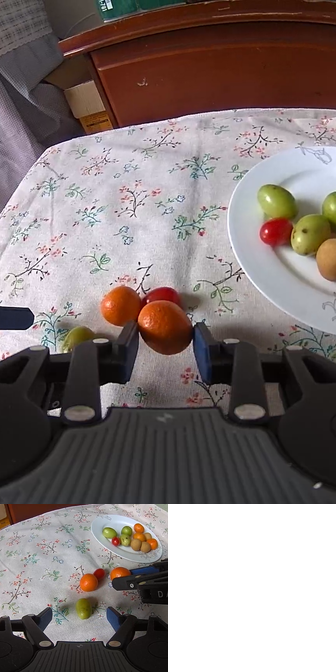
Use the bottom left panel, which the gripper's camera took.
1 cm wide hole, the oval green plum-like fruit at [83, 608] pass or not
no
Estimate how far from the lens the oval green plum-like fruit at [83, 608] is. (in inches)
6.4 in
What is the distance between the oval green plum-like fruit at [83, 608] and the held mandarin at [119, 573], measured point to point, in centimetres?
7.3 cm
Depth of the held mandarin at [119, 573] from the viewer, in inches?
6.6 in
